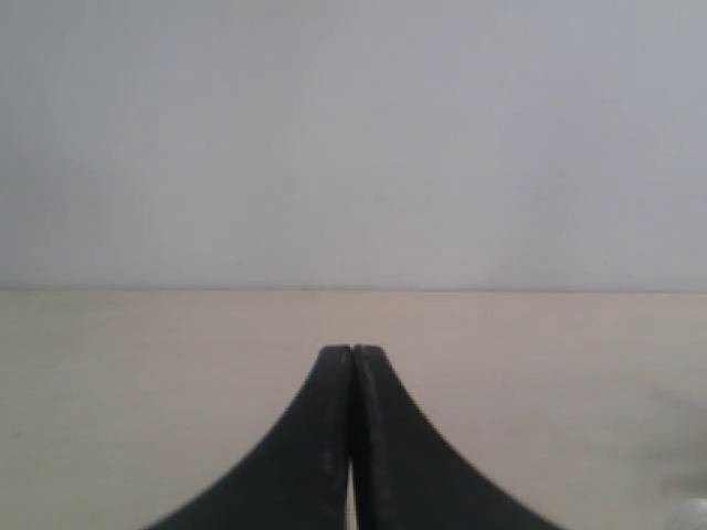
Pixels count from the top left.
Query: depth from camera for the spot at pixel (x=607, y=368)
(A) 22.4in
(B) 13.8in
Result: A
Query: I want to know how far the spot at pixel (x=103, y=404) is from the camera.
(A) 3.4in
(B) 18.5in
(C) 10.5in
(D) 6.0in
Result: B
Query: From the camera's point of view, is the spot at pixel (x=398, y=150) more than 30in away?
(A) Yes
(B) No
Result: B
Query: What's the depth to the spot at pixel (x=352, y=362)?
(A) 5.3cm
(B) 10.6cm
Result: B
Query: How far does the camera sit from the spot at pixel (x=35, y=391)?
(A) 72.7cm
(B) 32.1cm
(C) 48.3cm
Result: C
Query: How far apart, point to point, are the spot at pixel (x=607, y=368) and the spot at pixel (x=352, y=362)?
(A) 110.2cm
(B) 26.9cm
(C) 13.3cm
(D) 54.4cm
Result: D
